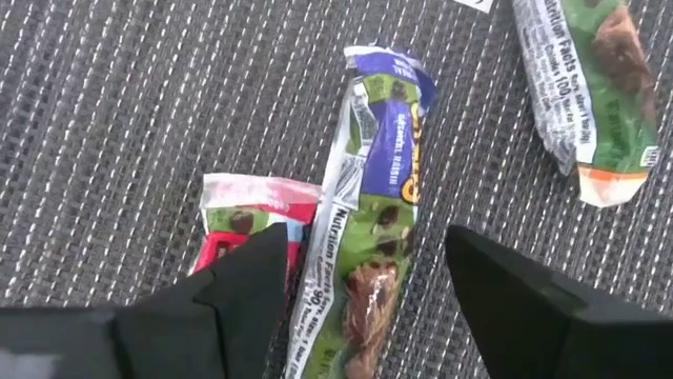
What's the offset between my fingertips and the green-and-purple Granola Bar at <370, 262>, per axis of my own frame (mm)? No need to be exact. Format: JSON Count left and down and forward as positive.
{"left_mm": 1, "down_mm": 1, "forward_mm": -8}

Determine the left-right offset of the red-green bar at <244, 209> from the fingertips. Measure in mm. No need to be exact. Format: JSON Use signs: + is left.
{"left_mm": 40}

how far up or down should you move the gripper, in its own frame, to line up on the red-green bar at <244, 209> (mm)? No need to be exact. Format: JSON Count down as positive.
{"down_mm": -12}

